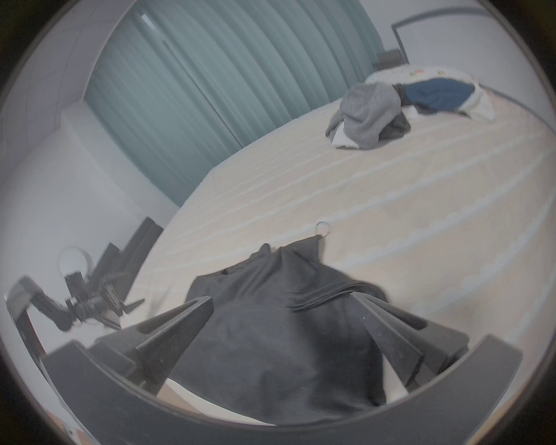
Assess if pixel (265, 165) is at a larger distance from the camera than pixel (250, 105). no
Tell me the distance from the viewpoint to pixel (188, 160). Roughly is fine. about 1.65 m
What is the direct line distance between pixel (250, 105) and pixel (265, 165)? Roughly is fine. about 1.12 m
Can you tell how far pixel (336, 309) is from the camera? Roughly is fine. about 0.13 m
If you measured straight from pixel (336, 309) to pixel (301, 103) with a ruler, what would you get? Roughly is fine. about 1.56 m
For this image, determine the depth of pixel (329, 291). Roughly is fine. about 0.14 m
checking depth order, pixel (301, 103) or pixel (211, 167) nearer the camera? pixel (301, 103)
